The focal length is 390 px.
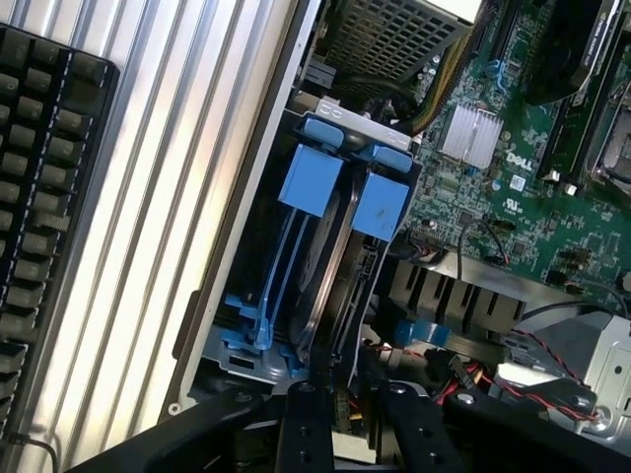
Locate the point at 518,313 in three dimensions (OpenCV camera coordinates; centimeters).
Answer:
(13.8, 5.0, 26.2)

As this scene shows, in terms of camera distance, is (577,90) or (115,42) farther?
(115,42)

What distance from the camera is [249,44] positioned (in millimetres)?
308

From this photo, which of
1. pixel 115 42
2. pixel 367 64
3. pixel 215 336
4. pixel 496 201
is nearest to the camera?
pixel 215 336

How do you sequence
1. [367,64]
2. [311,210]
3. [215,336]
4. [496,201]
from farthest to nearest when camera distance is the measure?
1. [496,201]
2. [367,64]
3. [215,336]
4. [311,210]

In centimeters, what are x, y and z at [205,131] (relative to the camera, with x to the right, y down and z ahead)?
(-8.7, -8.7, 30.9)

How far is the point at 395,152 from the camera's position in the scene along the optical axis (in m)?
0.166

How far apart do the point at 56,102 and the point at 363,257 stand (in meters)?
0.240

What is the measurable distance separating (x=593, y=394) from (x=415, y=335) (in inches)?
3.78

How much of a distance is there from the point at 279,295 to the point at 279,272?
0.040 feet

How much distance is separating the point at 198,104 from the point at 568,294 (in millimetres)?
372

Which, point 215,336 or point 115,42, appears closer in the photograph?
point 215,336

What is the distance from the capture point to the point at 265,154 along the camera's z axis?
148 millimetres

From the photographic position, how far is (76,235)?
0.300 meters

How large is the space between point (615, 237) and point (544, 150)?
0.113 meters

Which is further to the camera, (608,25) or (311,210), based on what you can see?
(608,25)

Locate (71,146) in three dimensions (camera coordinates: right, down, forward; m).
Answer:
(-0.164, -0.064, 0.259)

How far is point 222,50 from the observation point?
0.305 metres

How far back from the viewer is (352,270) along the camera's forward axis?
179 millimetres

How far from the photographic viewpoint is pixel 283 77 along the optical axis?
14.7 centimetres

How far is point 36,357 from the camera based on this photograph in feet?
0.962

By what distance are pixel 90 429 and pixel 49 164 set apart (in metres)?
0.215

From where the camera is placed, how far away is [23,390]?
289 millimetres
